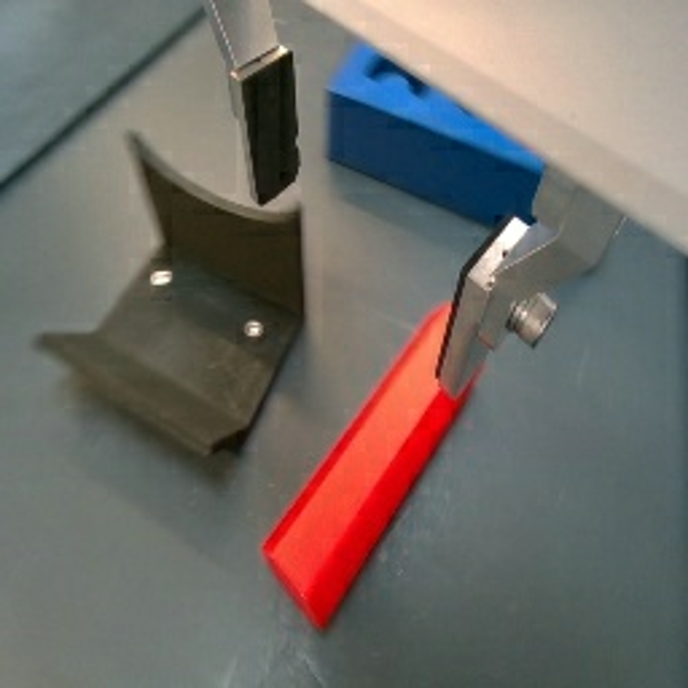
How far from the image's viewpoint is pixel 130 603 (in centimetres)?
21.0

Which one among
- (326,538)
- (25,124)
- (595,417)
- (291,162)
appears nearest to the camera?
(291,162)

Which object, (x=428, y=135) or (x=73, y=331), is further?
(x=428, y=135)

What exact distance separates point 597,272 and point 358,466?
23.6 centimetres

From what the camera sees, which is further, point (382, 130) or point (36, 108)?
point (36, 108)

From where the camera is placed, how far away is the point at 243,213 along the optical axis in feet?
0.827

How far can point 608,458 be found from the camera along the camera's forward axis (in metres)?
0.252

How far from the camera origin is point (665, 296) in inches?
12.20

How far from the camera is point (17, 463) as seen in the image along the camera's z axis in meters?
0.241

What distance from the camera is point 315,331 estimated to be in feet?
0.946

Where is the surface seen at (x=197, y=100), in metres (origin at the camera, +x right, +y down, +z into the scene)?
(-0.136, -0.178, 0.408)

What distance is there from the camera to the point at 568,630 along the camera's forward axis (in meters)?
0.210

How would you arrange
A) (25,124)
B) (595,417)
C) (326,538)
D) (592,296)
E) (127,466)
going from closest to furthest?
(326,538)
(127,466)
(595,417)
(592,296)
(25,124)

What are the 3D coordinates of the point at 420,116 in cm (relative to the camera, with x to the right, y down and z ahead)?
(6.4, -12.9, 31.7)

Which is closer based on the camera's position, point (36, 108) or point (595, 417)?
point (595, 417)

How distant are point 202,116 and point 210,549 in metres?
0.305

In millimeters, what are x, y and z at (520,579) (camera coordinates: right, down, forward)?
(97, 93, 220)

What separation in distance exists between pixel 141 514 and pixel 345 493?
117 millimetres

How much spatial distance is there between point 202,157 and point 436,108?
201 millimetres

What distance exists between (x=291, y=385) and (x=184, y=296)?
3.58 inches

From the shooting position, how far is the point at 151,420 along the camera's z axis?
0.714 ft

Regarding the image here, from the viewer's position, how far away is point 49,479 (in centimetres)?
23.7

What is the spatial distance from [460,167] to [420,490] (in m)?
0.188
